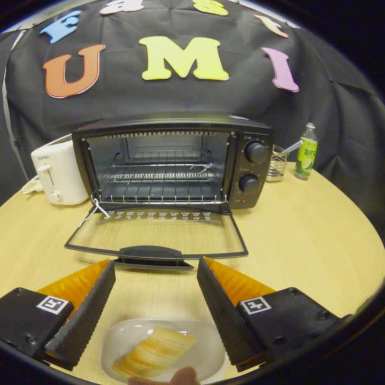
Question: Using depth, how far is the toaster oven near x=175, y=160 from the surface at x=135, y=79?
[A] 42.9cm
[B] 125.8cm
[C] 61.4cm
[D] 87.9cm
Answer: [A]

Question: Depth to the toaster oven near x=175, y=160, please.
[A] 43.9cm
[B] 9.4cm
[C] 20.3cm
[D] 95.0cm
Answer: [A]

Question: Tell me the distance between the surface at x=274, y=128 and the surface at x=254, y=213.
[A] 36.3cm
[B] 54.3cm
Answer: [B]

Question: Figure out whether the surface at x=274, y=128 or the surface at x=254, y=213 is nearer the camera.
[A] the surface at x=274, y=128
[B] the surface at x=254, y=213
Answer: [B]

Question: So how far is the surface at x=167, y=194 from the surface at x=165, y=184?
[A] 6.4cm
[B] 10.1cm
[C] 4.0cm
[D] 15.9cm
Answer: [C]

Question: Which of these two is further from the camera: the surface at x=114, y=195, the surface at x=33, y=276?
[A] the surface at x=114, y=195
[B] the surface at x=33, y=276
Answer: [A]

Question: Estimate the distance between the camera and the surface at x=167, y=194.
[A] 16.0cm
[B] 31.7cm
Answer: [B]

Question: is the surface at x=165, y=184 more distant from the lens than the surface at x=135, y=79
[A] No
[B] Yes
Answer: [A]

